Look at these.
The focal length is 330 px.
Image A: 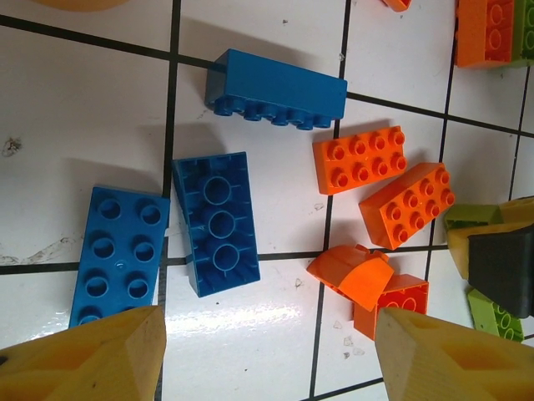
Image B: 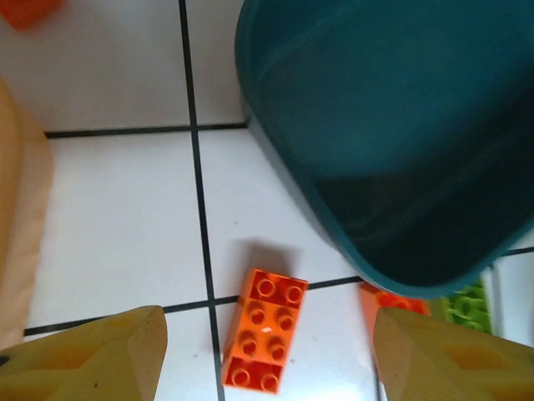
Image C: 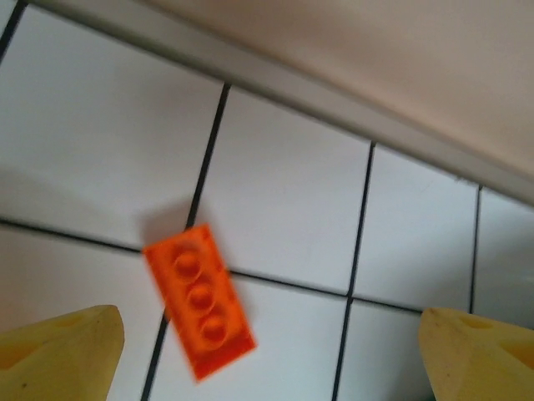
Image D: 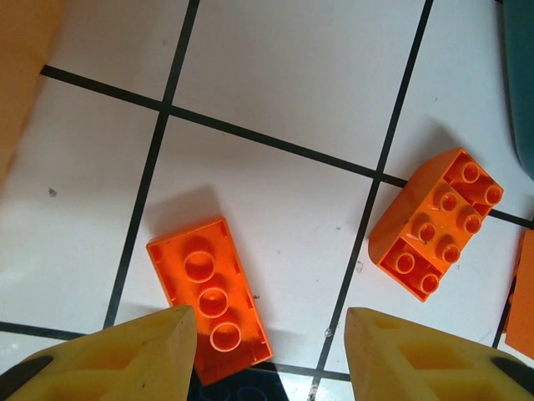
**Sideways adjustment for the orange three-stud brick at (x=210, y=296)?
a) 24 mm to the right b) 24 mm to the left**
b)

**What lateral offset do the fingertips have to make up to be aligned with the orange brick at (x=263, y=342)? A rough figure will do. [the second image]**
3 mm to the left

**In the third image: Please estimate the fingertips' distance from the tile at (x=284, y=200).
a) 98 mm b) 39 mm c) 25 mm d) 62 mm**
a)

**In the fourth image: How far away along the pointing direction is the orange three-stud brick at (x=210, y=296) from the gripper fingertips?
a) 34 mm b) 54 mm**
a)

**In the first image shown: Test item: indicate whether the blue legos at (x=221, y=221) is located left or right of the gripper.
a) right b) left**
b)

